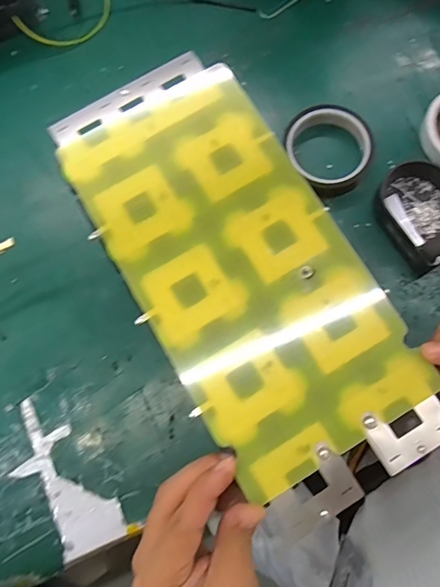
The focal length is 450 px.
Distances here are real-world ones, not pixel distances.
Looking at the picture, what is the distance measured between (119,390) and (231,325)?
0.185 m

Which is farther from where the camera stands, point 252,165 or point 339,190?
point 339,190

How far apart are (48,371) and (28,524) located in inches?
5.23

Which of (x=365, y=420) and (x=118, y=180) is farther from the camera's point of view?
(x=118, y=180)

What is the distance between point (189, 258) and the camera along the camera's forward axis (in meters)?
0.304

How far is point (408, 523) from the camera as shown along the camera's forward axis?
1.111 feet

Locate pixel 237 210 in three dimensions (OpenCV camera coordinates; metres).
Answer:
(0.013, -0.056, 0.309)

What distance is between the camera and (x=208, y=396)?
280mm

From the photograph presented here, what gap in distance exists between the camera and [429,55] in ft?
1.540

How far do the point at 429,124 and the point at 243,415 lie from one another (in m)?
0.353

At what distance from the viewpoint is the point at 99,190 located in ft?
1.057

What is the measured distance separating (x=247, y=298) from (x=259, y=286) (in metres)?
0.011

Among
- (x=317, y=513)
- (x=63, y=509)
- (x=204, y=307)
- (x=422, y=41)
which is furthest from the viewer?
(x=422, y=41)

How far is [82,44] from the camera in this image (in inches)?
20.76

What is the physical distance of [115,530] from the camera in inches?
15.62

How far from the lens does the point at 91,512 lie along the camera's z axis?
1.330 ft

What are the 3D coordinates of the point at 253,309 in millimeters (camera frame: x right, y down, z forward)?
(23, 11, 291)

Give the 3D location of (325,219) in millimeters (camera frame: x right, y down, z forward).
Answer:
(73, -50, 300)

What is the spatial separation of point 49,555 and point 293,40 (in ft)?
1.873

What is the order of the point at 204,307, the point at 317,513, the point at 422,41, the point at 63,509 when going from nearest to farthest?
the point at 317,513
the point at 204,307
the point at 63,509
the point at 422,41

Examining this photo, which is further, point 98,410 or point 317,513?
point 98,410

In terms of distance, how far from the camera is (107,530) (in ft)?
1.303

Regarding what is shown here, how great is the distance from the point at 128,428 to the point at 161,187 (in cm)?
22.4
